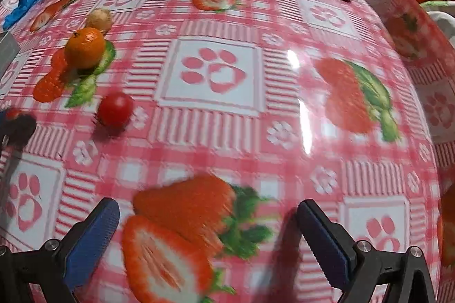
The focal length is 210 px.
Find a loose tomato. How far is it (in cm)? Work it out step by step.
Position in the image: (115, 109)
Opposite edges: (108, 128), (122, 91)
Size in pixels = sqrt((122 - 108)^2 + (128 - 91)^2) = 40 px
True size ≈ 2.4 cm
Depth = focal length * true size / size in pixels = 210 * 2.4 / 40 = 12.6 cm
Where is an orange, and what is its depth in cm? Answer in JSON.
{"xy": [84, 48], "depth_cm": 13.5}
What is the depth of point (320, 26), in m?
0.18
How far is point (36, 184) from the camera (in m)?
0.11
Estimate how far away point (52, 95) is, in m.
0.15
